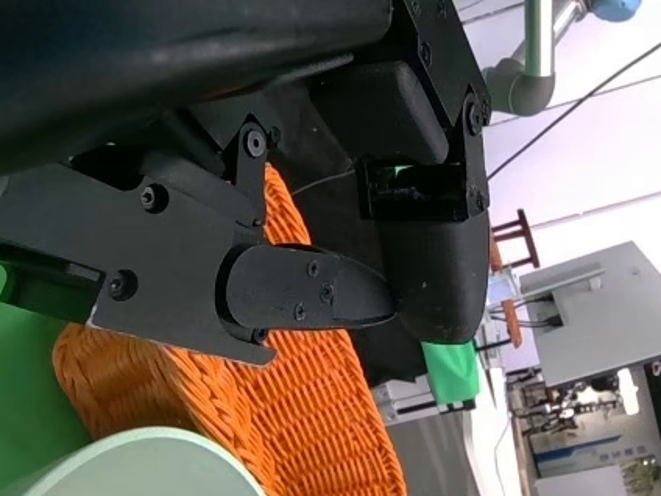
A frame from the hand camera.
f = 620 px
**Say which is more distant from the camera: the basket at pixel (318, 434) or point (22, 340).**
basket at pixel (318, 434)

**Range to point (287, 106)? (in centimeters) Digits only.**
89.8

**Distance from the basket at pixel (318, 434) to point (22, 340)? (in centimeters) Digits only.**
23.2

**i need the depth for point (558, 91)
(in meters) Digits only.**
1.918

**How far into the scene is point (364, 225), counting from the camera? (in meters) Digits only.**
0.939

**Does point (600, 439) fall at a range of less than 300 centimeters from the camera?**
No

